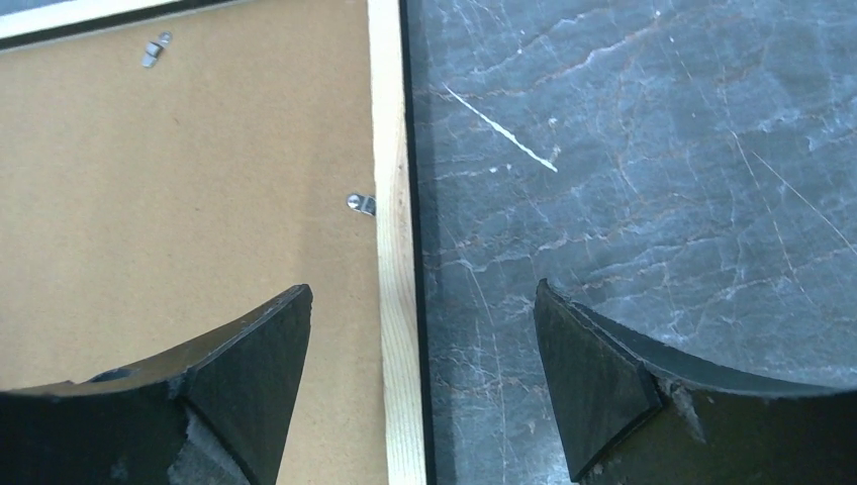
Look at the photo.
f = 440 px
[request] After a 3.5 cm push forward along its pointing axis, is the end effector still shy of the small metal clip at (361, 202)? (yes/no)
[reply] Yes
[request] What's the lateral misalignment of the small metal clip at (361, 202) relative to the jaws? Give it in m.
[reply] 0.028 m to the left
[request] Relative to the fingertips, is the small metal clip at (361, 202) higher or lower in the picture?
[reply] Higher
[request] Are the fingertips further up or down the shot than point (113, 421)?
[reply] Up
